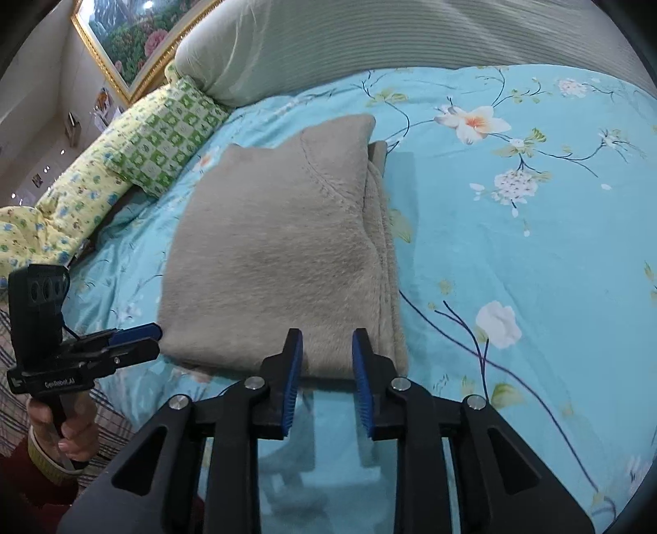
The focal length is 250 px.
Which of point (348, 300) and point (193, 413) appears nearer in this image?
point (193, 413)

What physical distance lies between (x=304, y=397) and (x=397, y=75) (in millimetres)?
505

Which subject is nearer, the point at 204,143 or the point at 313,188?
the point at 313,188

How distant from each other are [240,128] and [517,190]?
54.4 centimetres

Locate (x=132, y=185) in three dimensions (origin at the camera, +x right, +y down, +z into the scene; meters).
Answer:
(-0.524, -0.233, 0.506)

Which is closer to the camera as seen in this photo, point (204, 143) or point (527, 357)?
point (527, 357)

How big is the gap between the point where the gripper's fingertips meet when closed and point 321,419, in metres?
0.053

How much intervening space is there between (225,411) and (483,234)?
0.194m

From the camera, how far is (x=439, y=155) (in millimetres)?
235

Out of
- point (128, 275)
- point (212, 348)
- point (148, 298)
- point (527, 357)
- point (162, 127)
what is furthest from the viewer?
point (162, 127)

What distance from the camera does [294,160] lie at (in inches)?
8.61

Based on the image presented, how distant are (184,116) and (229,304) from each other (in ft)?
2.112

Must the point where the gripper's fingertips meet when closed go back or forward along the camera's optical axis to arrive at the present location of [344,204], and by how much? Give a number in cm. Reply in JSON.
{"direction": "forward", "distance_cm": 3.6}

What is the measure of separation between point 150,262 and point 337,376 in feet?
1.222

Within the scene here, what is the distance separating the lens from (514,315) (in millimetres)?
120

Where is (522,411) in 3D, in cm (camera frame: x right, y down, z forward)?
(10.3, 7.3, 8.7)

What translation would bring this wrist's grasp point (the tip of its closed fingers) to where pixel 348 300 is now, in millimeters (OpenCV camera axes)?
(12, -21, 12)

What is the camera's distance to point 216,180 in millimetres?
249

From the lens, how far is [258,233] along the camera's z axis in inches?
7.14

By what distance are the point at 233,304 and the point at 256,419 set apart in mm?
114

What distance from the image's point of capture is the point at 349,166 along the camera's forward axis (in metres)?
0.187

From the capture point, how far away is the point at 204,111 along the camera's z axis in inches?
21.19

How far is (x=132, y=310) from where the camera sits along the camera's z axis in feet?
0.954

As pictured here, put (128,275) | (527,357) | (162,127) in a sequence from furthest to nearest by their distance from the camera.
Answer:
1. (162,127)
2. (128,275)
3. (527,357)

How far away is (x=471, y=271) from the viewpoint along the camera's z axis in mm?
154

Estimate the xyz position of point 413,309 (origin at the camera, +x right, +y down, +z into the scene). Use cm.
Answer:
(5.8, 2.5, 15.8)

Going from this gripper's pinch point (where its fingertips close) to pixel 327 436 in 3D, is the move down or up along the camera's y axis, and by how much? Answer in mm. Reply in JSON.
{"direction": "down", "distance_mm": 61}
